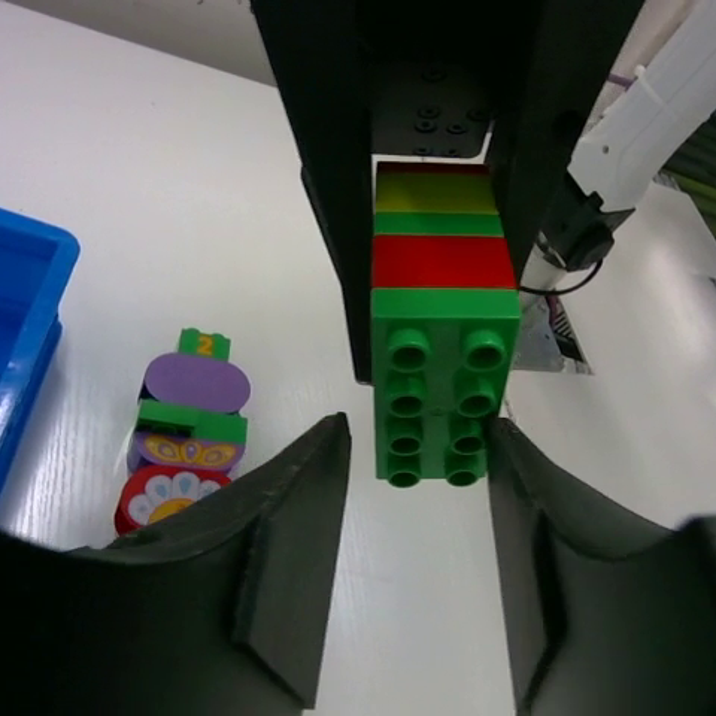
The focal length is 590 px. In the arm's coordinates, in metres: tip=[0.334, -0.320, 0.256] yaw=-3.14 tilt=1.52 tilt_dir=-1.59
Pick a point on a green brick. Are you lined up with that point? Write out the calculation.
Green brick: pixel (443, 342)
Spot straight below the gripper: (414, 431)
Gap right in the image ~ -0.008 m, after correcting for the viewing angle (in raw pixels, the point is right of the landing spot)
Gap up in the image ~ 0.004 m
Image right, in the arm's axes = (cos(yaw), sin(yaw)) = (cos(-3.14), sin(-3.14)) = (-1.000, -0.002)
Image up, in the arm's axes = (-sin(yaw), cos(yaw)) = (0.002, -1.000)
Move = gap right * image right + gap up * image up = -0.008 * (-1.000, -0.002) + 0.004 * (0.002, -1.000) = (0.008, -0.004) m
New position = tip + move = (0.334, -0.320) + (0.008, -0.004) = (0.342, -0.324) m
Distance to move = sqrt(0.008**2 + (-0.004)**2) = 0.009 m
Lined up (within 0.02 m)? 0.009 < 0.02, so yes
